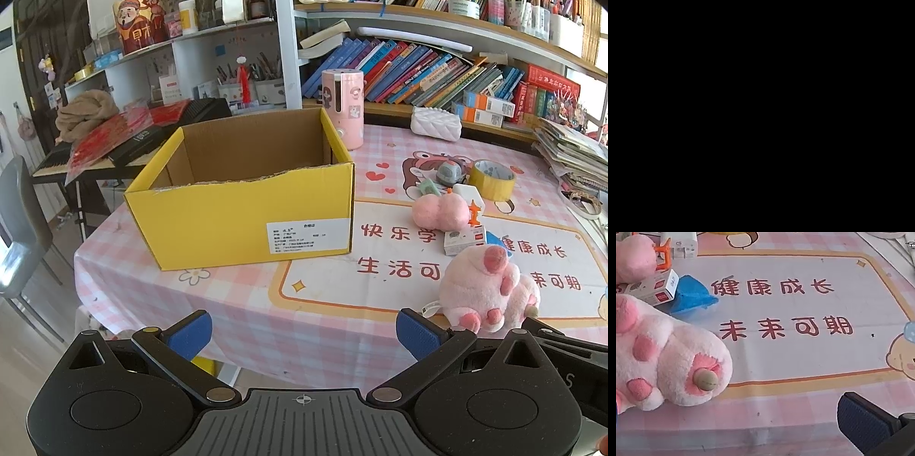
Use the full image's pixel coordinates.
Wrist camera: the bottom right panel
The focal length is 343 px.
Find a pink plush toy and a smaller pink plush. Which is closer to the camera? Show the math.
Pink plush toy: at (655, 358), depth ≈ 21.4 cm
Smaller pink plush: at (623, 259), depth ≈ 31.5 cm
Depths: 21.4 < 31.5
Answer: pink plush toy
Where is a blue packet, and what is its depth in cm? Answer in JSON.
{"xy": [691, 296], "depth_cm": 31.4}
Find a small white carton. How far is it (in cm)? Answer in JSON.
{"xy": [655, 287], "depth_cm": 30.4}
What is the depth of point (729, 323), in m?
0.325
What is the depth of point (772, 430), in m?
0.250
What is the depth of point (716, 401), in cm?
26.0
